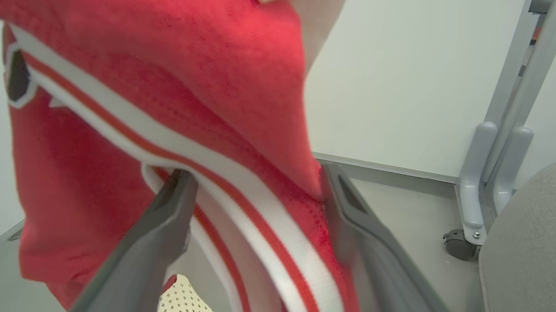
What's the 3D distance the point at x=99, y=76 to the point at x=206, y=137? Looks like 3.3 cm.
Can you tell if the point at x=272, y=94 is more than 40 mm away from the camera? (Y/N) Y
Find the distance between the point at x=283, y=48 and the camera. 7.3 cm from the camera.
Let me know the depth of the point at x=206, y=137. That's 8.9 cm.
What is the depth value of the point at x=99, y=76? Maybe 7.7 cm.
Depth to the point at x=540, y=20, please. Approximately 58.7 cm.
